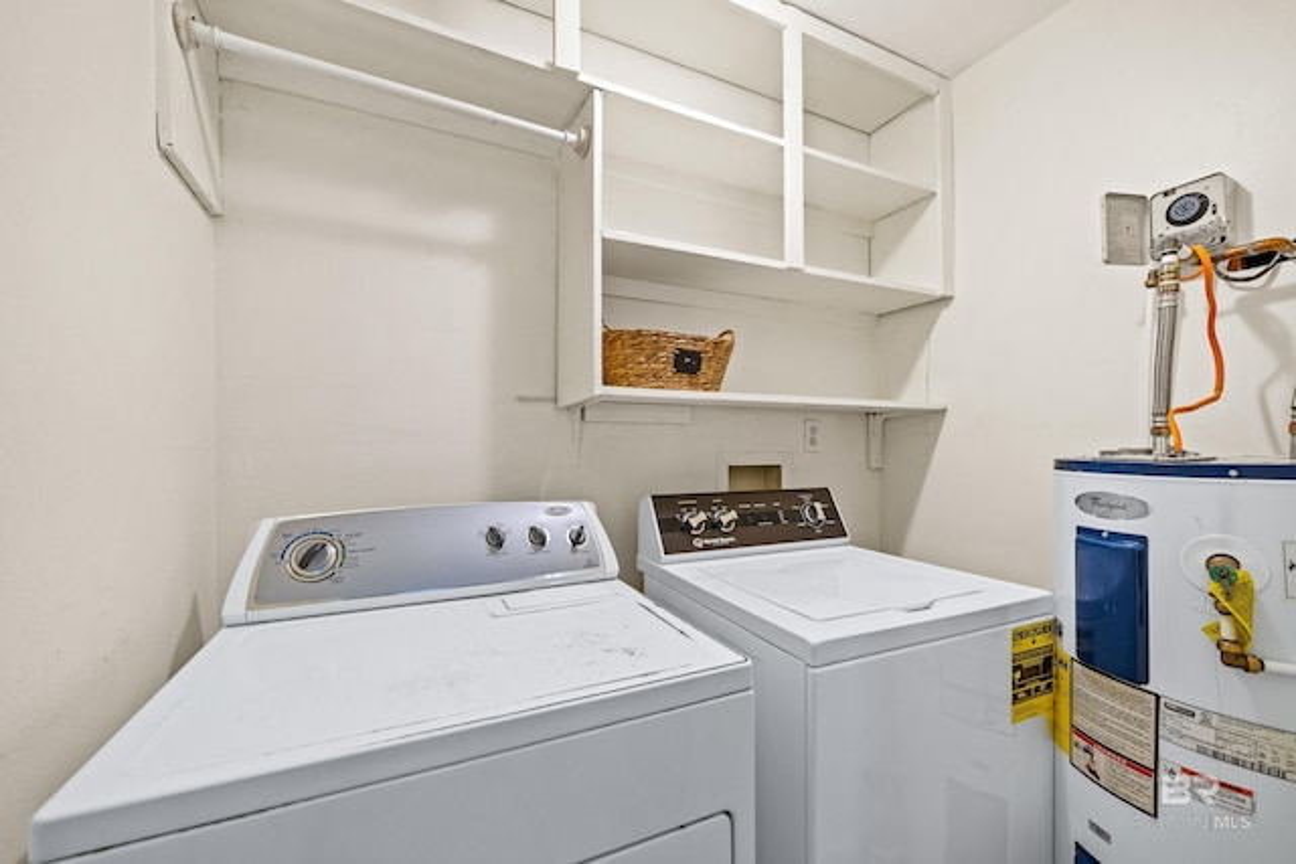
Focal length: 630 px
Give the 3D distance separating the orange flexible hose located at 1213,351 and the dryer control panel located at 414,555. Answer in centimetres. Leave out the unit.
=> 153.5
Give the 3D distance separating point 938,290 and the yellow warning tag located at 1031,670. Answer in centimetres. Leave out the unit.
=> 103.5
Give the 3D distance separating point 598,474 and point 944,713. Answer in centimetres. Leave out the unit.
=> 90.1
